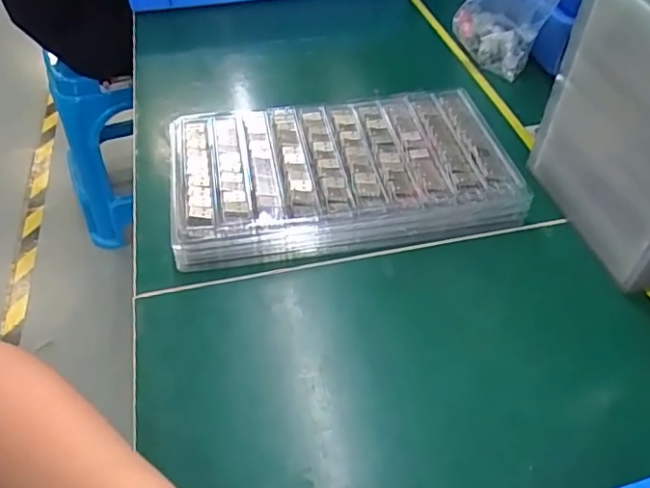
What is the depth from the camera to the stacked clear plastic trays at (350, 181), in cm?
49.7
